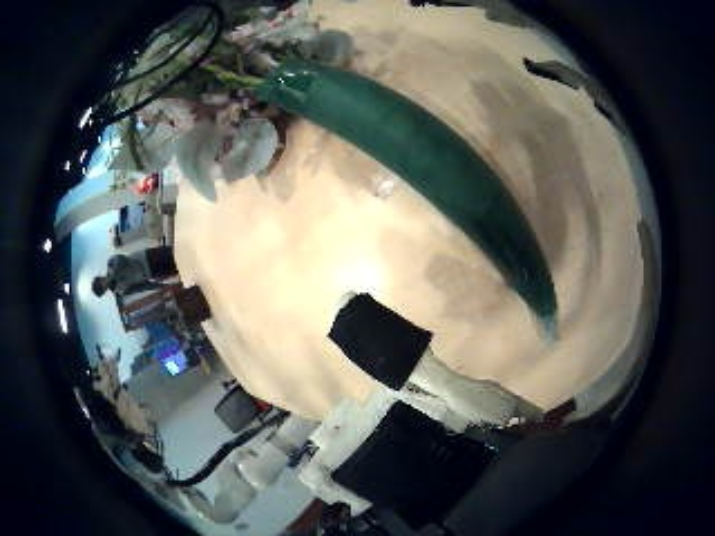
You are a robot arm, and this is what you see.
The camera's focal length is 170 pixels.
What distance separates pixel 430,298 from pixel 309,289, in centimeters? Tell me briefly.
About 11.6 centimetres, straight-line.
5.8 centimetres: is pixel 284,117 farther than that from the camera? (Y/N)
Y.
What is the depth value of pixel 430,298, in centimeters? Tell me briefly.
Around 12.0 centimetres.
